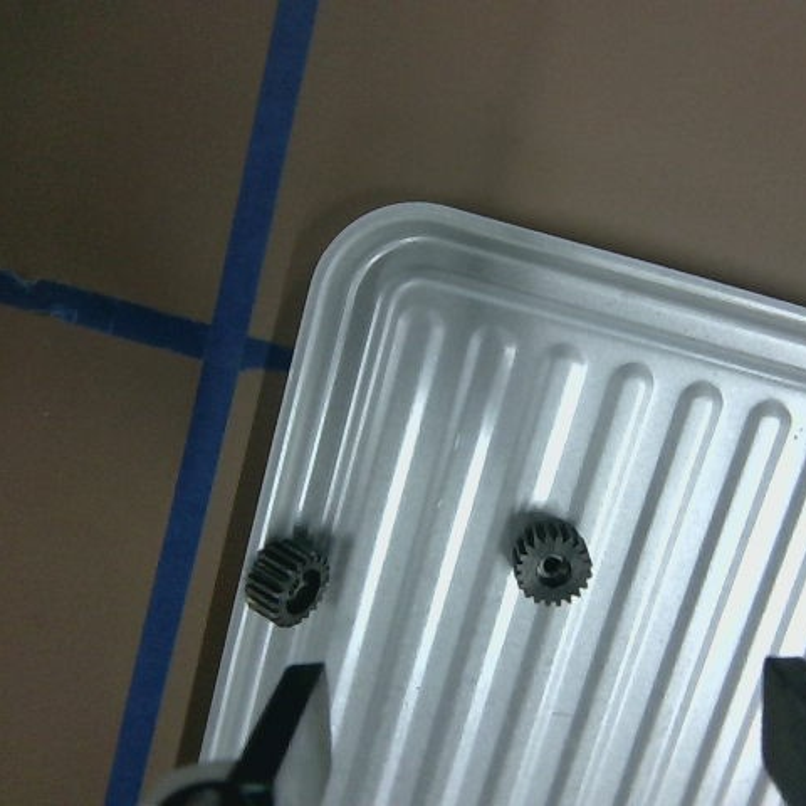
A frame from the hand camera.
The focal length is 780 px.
Relative to the gripper, how far over to the left or right is the ribbed metal tray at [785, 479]?
[1] 7 cm left [2] 7 cm right

2

From the wrist camera's point of view, how high or low is the ribbed metal tray relative to the gripper's aim?
[1] 3 cm down [2] 3 cm up

2

What advance is still needed to bring the fingertips level with the gear at [553, 563]?
[1] 11 cm [2] 6 cm [3] 20 cm [4] 3 cm

2

Distance the end effector must still advance to draw level with the ribbed metal tray?
[1] 7 cm [2] 12 cm [3] 4 cm [4] 22 cm

1

